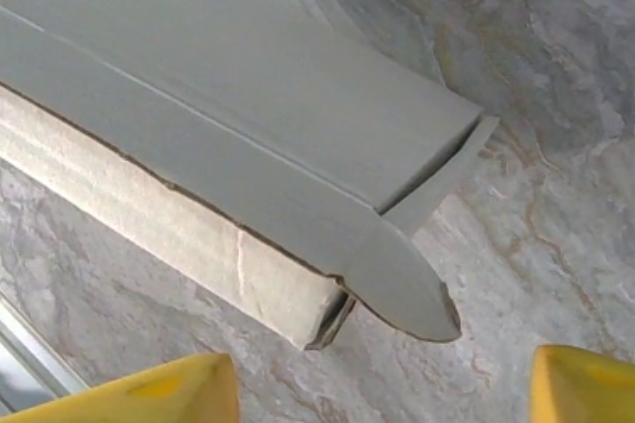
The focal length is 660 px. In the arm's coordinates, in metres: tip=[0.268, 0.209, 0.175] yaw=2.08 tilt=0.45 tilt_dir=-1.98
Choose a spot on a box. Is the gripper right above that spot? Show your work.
Box: at (154, 97)
Going straight down, the gripper lands at: (503, 188)
Offset right in the image ≈ -0.055 m
Offset up in the image ≈ 0.040 m
Image right, in the arm's axes = (cos(yaw), sin(yaw)) = (cos(2.08), sin(2.08)) = (-0.487, 0.873)
Image up, in the arm's axes = (-sin(yaw), cos(yaw)) = (-0.873, -0.487)
Move = offset right · image right + offset up · image up = -0.055 · (-0.487, 0.873) + 0.040 · (-0.873, -0.487) = (-0.008, -0.067) m
New position = tip + move = (0.268, 0.209) + (-0.008, -0.067) = (0.260, 0.142) m
Distance to move = √((-0.008)² + (-0.067)²) = 0.067 m
Lined up (within 0.02 m)? 0.067 ≥ 0.02, so no
